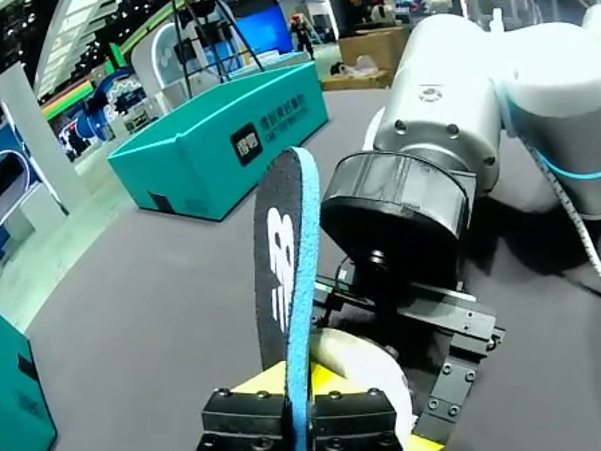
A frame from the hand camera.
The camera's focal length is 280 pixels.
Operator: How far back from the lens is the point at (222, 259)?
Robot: About 345 millimetres
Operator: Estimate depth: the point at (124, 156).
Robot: About 429 millimetres
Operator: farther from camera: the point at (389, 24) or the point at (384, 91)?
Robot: The point at (389, 24)
